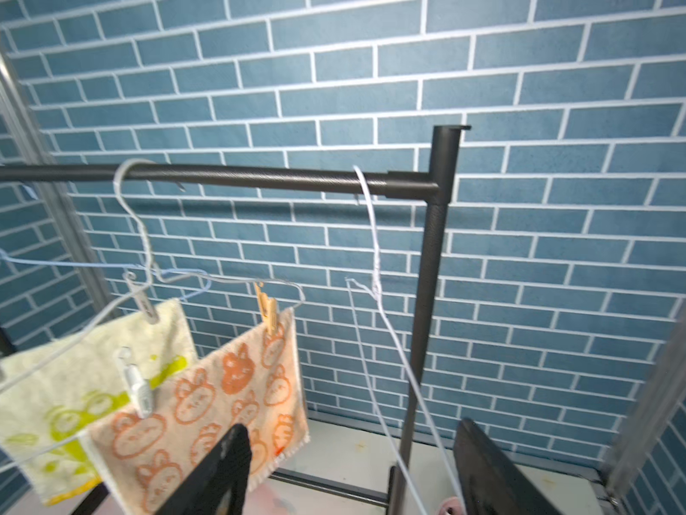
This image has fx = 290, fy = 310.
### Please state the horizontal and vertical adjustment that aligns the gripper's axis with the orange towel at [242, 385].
left 14.2 centimetres, down 22.1 centimetres

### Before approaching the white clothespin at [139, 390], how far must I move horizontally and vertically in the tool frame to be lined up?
left 20.1 centimetres, down 13.6 centimetres

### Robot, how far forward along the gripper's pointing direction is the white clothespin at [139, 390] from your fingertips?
13.5 centimetres

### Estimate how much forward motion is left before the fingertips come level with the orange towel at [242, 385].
22.0 centimetres

